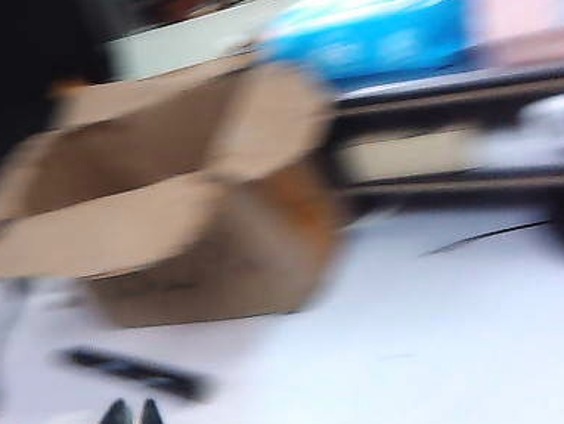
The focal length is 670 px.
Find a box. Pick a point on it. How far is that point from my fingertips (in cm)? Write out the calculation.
Where the fingertips would meet: pixel (139, 408), depth: about 9.6 cm
Box: pixel (174, 192), depth: about 39.6 cm
Forward = object depth - fingertip depth = 39.6 - 9.6 = 30.0 cm
Right of the fingertips: about -0.7 cm
Down from the fingertips: about -1.0 cm
Distance = sqrt(forward^2 + right^2 + down^2) = sqrt(30.0^2 + (-0.7)^2 + (-1.0)^2) = 30.0 cm
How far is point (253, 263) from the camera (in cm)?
44.7
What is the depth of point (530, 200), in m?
0.495
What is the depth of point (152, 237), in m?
0.386
